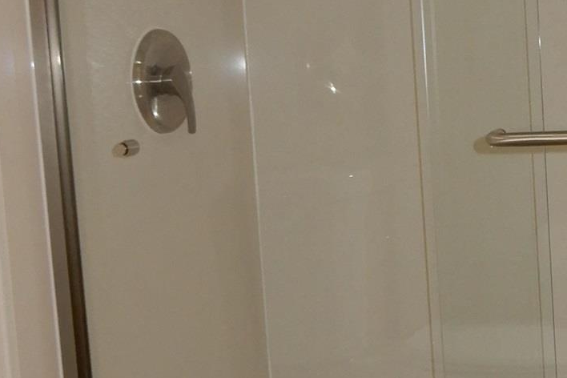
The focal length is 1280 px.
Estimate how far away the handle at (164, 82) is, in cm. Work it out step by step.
Edge pixels: (157, 29), (167, 135)
Real size ≈ 18.7 cm
Apparent size = √((167 - 157)² + (135 - 29)²) = 106 px
Distance from the camera = focal length · real size / apparent size = 1280 · 18.7 / 106 = 225.8 cm
